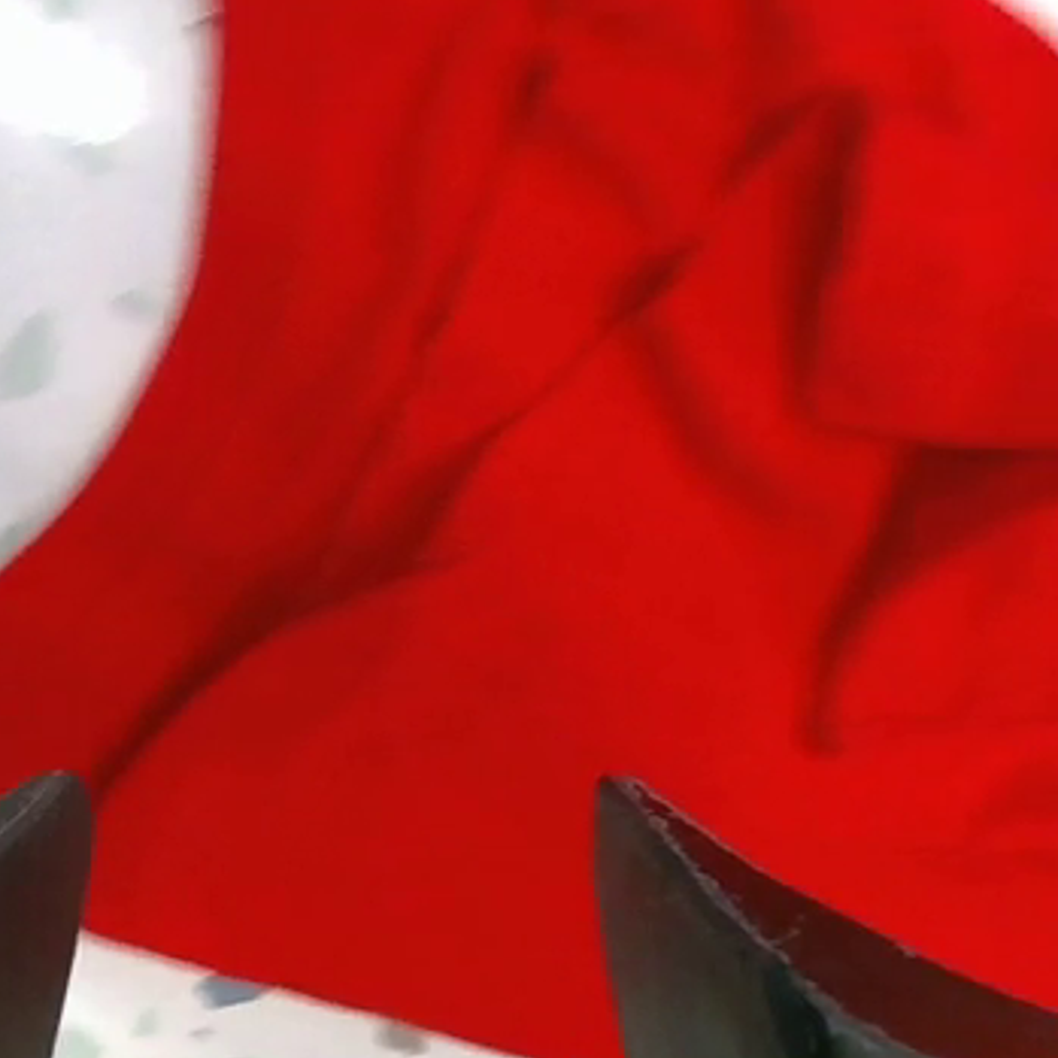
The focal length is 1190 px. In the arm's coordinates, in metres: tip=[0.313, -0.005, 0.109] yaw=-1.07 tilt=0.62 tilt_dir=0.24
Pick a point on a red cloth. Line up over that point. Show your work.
Red cloth: at (716, 383)
Where the gripper would land: (271, 612)
Gap right in the picture: about 0.091 m
Gap up in the picture: about 0.045 m
Picture right, in the arm's axes = (cos(yaw), sin(yaw)) = (cos(-1.07), sin(-1.07)) = (0.480, -0.877)
Picture up, in the arm's axes = (-sin(yaw), cos(yaw)) = (0.877, 0.480)
Move = gap right * picture right + gap up * picture up = 0.091 * (0.480, -0.877) + 0.045 * (0.877, 0.480) = (0.083, -0.058) m
Target = tip + move = (0.313, -0.005) + (0.083, -0.058) = (0.396, -0.063) m
Length of the move = sqrt(0.083^2 + (-0.058)^2) = 0.101 m
Lined up already (within 0.02 m)? 0.101 >= 0.02, so no
